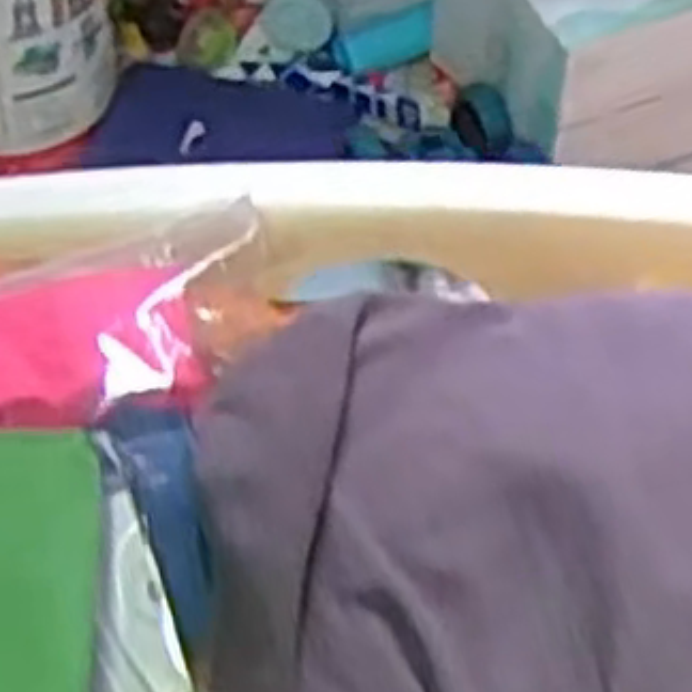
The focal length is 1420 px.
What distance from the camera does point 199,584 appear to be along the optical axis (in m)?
0.495

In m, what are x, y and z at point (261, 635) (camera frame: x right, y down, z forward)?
(-0.027, 0.091, 0.453)

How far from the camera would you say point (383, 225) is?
598 millimetres

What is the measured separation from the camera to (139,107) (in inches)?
53.34

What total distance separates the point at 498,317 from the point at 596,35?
0.686 m

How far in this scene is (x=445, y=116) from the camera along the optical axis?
1.415 metres

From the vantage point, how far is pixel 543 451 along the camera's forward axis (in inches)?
19.54

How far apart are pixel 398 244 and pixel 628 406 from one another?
5.37 inches

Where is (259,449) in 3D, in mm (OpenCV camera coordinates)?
(-29, 34, 473)

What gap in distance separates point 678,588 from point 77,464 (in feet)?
0.654

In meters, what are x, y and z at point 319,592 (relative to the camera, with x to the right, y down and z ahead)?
(-0.009, 0.081, 0.471)

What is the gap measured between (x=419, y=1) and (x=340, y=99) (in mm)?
172

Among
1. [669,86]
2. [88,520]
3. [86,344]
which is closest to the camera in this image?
[88,520]

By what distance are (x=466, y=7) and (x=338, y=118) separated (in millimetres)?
168

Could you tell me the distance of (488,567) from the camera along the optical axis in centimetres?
47.4

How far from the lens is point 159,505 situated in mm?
493

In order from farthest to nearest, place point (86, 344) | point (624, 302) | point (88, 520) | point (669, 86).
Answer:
point (669, 86), point (624, 302), point (86, 344), point (88, 520)

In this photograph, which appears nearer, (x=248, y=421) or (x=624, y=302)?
(x=248, y=421)

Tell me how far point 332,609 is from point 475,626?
47 mm

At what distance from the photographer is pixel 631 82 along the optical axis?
1.251 m

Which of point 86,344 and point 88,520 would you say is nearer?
point 88,520

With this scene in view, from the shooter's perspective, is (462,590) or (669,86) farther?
(669,86)

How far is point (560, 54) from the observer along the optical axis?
1232 millimetres
